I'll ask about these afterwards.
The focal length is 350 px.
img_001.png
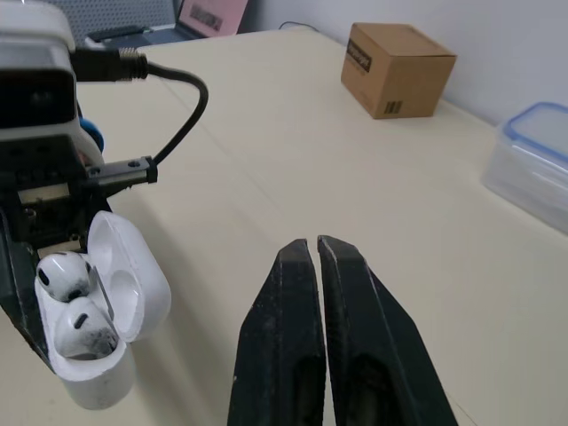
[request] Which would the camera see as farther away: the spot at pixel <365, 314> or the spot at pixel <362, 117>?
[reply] The spot at pixel <362, 117>
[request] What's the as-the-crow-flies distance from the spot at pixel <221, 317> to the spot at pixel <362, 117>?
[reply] 14.9 inches
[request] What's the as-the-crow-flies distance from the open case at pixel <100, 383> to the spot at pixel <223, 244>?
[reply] 9.0 inches
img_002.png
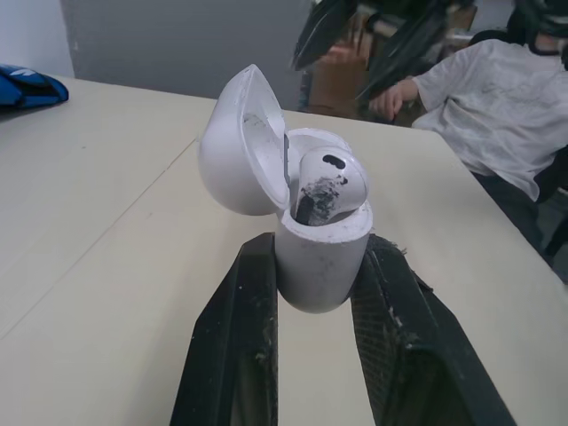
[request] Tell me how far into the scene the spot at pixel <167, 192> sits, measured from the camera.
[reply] 13.8 inches
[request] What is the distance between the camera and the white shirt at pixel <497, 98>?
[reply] 36.8 inches
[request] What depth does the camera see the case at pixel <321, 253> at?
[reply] 2.7 inches
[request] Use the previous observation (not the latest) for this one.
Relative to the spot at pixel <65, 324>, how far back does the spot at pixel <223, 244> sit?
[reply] 8.9 inches
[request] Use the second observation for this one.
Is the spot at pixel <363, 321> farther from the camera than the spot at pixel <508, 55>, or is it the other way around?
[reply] The spot at pixel <508, 55>
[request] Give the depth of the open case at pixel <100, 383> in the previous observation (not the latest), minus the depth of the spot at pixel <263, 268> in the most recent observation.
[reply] 0.8 inches
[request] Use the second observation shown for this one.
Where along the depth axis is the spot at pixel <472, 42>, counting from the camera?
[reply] 40.6 inches
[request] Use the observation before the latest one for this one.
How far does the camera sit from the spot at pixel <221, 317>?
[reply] 10.6 inches
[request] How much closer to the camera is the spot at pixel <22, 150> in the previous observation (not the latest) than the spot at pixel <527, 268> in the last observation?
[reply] 6.5 inches
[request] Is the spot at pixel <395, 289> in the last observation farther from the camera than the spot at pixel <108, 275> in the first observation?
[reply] No
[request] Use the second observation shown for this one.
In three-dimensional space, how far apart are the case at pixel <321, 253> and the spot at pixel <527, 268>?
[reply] 12.8 inches
